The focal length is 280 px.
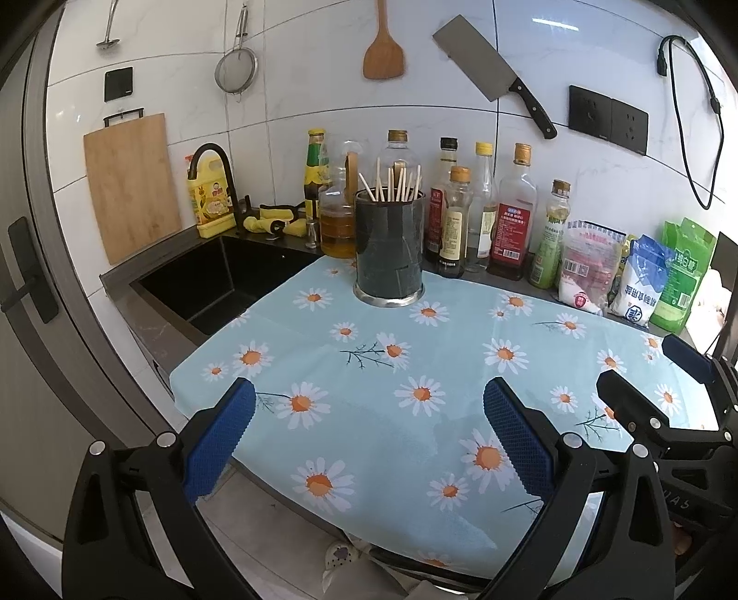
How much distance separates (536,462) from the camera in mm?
64

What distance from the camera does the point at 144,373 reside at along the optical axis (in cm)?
67.6

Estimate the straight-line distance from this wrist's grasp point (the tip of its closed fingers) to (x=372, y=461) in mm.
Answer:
153

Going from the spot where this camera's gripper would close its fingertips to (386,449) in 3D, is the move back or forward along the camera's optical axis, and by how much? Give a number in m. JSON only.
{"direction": "forward", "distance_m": 0.113}

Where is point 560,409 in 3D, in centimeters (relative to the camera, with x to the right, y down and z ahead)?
(22.3, 12.6, 25.7)

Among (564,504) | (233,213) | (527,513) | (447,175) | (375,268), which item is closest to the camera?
(564,504)

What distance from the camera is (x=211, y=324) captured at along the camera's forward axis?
70.4 cm

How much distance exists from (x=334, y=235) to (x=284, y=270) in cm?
18.8

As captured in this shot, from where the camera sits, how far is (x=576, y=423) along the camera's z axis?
236 millimetres

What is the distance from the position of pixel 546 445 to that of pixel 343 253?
0.542 meters

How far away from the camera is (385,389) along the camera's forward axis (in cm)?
30.5

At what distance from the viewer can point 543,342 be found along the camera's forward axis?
0.353 meters

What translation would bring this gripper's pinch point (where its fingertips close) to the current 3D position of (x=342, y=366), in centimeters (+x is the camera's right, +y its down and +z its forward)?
(-3.1, 4.4, 20.5)

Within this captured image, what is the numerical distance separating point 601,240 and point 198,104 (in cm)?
105.2

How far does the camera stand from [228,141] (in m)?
0.744

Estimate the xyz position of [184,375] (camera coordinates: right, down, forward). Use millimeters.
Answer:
(-243, 100, 312)

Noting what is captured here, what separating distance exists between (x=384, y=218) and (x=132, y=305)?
1.800 ft

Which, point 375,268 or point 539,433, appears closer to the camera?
point 539,433

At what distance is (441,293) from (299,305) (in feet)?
0.761

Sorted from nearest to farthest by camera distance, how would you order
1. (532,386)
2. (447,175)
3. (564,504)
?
(564,504), (532,386), (447,175)

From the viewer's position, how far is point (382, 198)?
43.0 cm

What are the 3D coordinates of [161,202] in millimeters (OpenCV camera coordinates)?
(-569, -270, 597)

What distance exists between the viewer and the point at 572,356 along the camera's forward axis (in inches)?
12.72

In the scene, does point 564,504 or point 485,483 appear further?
point 485,483

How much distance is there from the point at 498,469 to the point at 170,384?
1.332ft

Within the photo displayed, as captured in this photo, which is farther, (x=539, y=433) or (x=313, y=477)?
(x=313, y=477)

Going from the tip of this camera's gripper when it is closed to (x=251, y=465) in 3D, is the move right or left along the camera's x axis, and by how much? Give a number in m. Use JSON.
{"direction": "left", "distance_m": 0.114}
